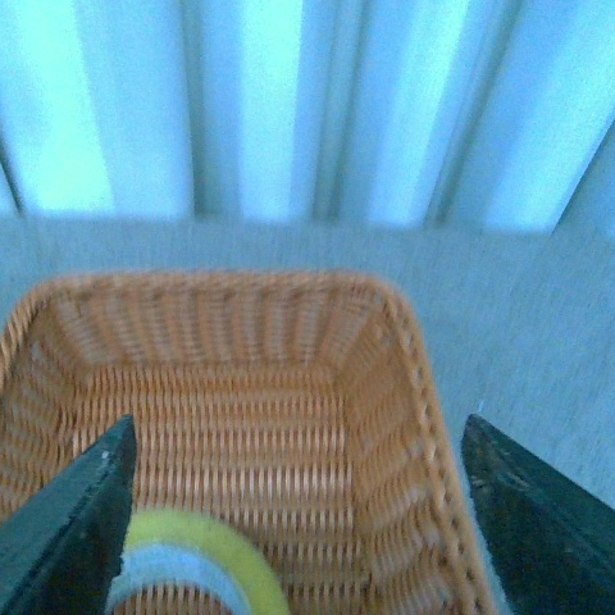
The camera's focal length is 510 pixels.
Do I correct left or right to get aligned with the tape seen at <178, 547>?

Confirmed: left.

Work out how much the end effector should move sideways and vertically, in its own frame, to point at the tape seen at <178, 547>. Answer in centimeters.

Move the gripper 4.3 centimeters to the left and 15.7 centimeters down.

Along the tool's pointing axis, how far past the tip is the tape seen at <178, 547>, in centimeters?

8.4 centimeters more.

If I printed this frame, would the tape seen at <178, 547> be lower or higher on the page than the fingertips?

In the frame, the tape seen at <178, 547> appears lower than the fingertips.

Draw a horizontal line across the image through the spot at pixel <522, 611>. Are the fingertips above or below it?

The fingertips appear above the spot at pixel <522, 611> in the image.

